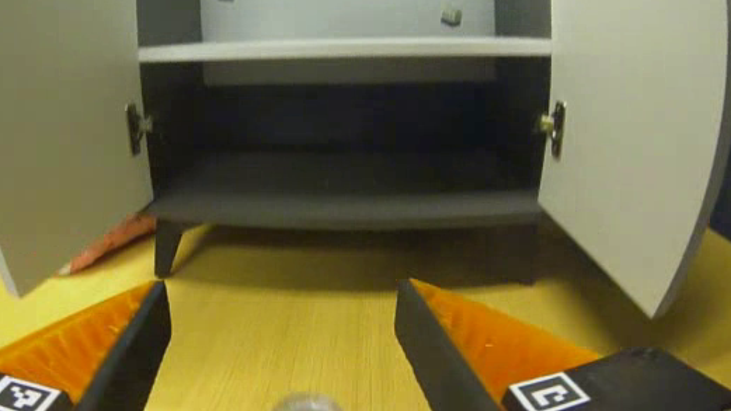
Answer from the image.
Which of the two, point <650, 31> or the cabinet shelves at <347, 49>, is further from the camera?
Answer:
cabinet shelves at <347, 49>
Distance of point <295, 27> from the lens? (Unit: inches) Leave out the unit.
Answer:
25.6
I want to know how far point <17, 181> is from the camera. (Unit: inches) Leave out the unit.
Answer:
10.1
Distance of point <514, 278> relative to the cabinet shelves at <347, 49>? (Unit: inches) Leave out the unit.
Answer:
15.6
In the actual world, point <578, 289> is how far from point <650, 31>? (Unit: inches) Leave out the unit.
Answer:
15.2
